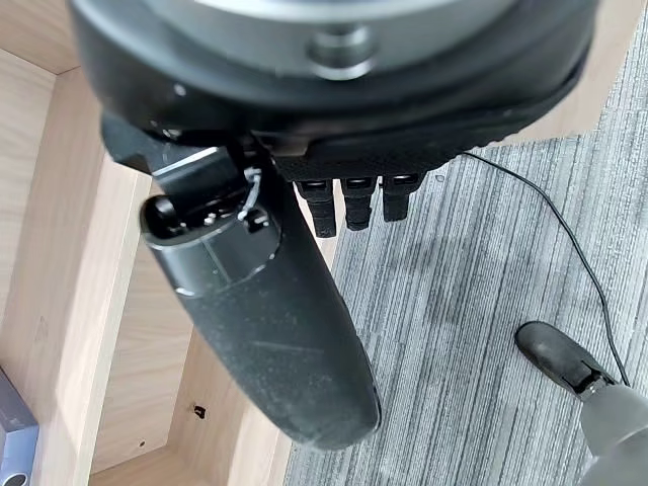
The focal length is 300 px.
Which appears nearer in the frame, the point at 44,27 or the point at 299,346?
the point at 299,346

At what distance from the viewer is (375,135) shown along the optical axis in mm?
59

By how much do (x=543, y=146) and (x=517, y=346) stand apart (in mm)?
349

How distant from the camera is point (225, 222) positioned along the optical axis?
0.202ft

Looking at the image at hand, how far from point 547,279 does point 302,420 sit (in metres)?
0.58

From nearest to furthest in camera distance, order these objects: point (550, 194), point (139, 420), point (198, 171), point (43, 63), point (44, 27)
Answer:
point (198, 171) → point (44, 27) → point (43, 63) → point (550, 194) → point (139, 420)

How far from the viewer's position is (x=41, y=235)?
0.45 metres

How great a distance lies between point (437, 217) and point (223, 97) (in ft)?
2.05

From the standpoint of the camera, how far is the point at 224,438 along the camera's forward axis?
2.298 feet

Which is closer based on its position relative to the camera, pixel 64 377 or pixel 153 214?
pixel 153 214

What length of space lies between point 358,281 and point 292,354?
2.051ft

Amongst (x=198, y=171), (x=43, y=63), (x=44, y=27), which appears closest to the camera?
(x=198, y=171)

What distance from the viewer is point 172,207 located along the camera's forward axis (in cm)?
6.9

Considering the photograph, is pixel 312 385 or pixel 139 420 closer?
pixel 312 385

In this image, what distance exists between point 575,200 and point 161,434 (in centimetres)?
98.6

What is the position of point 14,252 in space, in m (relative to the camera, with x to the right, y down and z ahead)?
(-0.490, -0.002, 0.495)

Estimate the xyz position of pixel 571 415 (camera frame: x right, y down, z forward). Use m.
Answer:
(0.397, 0.257, 0.487)

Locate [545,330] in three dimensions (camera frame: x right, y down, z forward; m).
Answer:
(0.366, 0.126, 0.505)

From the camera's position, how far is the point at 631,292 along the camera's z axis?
46.3 cm

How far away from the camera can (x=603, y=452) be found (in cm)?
28.0

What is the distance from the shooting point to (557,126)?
1.487 feet

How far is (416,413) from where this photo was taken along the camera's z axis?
0.60 metres

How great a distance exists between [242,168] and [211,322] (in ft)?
0.12
